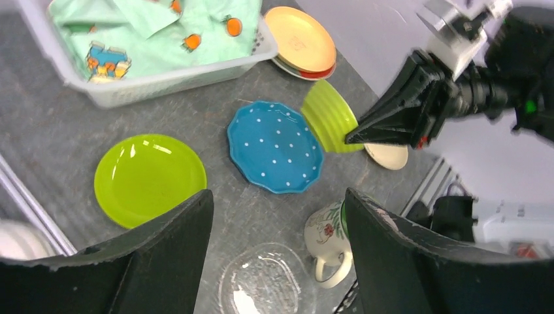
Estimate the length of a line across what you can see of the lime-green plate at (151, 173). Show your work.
Actual size ≈ 14.7 cm
Edge pixels: (99, 203), (190, 148)
Size in pixels = √((190 − 99)² + (203 − 148)²) = 106 px
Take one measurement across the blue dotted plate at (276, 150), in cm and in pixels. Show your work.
Actual size ≈ 19.3 cm
Edge pixels: (247, 106), (300, 192)
Size in pixels = √((300 − 247)² + (192 − 106)²) = 101 px
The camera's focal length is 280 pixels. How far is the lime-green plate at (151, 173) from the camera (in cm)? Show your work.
Distance = focal length × actual size ÷ size in pixels = 280 × 14.7 ÷ 106 = 38.8 cm
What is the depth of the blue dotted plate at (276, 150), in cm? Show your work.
Distance = focal length × actual size ÷ size in pixels = 280 × 19.3 ÷ 101 = 53.5 cm
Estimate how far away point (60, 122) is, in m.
0.404
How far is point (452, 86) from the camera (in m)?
0.287
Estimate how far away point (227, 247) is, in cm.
43.4
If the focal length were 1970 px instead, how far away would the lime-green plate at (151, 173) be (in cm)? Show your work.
Distance = focal length × actual size ÷ size in pixels = 1970 × 14.7 ÷ 106 = 273.2 cm
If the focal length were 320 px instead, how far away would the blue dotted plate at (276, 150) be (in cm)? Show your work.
Distance = focal length × actual size ÷ size in pixels = 320 × 19.3 ÷ 101 = 61.1 cm
